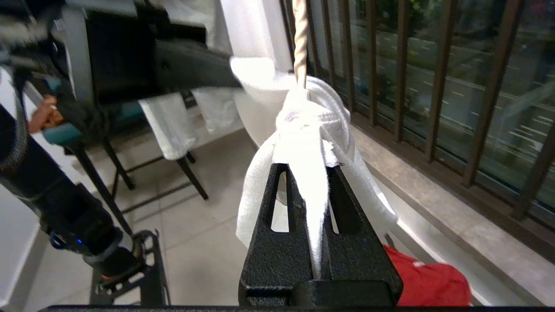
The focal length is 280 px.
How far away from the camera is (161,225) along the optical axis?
4.598ft

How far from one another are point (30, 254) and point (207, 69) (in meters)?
1.742

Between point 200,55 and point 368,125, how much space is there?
98.0cm

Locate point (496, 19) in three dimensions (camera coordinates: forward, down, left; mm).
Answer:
(529, -261, -416)

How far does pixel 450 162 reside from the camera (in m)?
0.805

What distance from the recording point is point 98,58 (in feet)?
0.489

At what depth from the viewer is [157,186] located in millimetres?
1623

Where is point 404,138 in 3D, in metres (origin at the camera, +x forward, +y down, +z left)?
(0.933, -0.059, -0.420)

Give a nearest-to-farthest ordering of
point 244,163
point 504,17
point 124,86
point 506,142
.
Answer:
1. point 124,86
2. point 504,17
3. point 506,142
4. point 244,163

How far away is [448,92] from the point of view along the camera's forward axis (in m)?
0.701

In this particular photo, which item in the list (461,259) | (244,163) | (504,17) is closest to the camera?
(504,17)

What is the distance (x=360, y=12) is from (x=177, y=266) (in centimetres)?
117.7

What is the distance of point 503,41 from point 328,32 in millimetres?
641

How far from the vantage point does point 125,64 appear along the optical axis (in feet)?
0.537

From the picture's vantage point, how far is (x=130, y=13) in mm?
161

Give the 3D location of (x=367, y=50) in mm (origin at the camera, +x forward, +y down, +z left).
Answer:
(911, -347, -288)

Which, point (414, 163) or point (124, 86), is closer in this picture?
point (124, 86)

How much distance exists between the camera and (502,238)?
2.177 feet

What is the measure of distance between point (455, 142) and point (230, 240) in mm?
920

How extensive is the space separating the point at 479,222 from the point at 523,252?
10.1 cm

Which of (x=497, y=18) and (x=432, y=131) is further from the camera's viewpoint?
(x=432, y=131)

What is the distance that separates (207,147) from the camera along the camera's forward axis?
1.857m

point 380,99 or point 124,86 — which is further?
point 380,99
